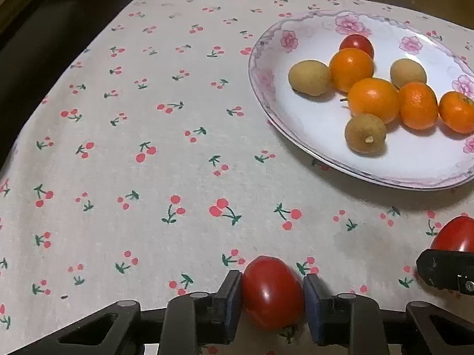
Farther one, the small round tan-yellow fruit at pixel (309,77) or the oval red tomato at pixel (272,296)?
small round tan-yellow fruit
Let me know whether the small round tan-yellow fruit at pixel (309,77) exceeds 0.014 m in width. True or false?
true
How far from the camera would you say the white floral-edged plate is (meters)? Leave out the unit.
0.209
